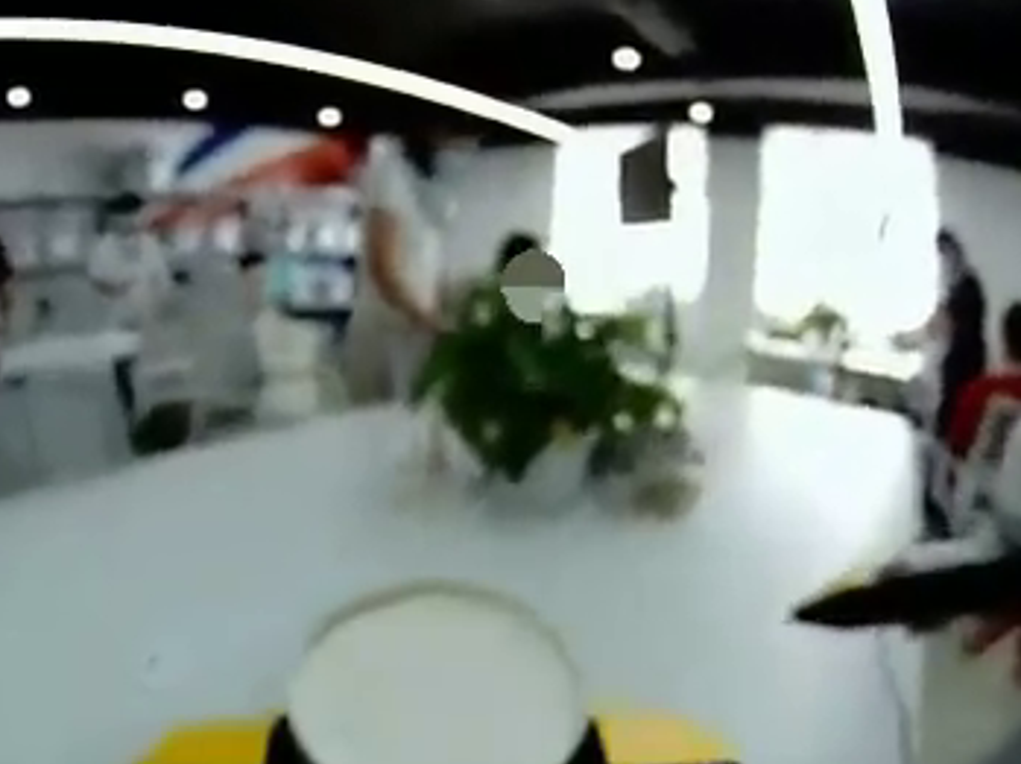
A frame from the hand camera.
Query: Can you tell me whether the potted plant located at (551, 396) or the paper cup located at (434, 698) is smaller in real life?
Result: paper cup
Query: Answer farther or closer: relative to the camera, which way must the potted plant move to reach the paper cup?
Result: closer
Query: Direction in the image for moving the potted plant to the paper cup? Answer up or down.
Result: down
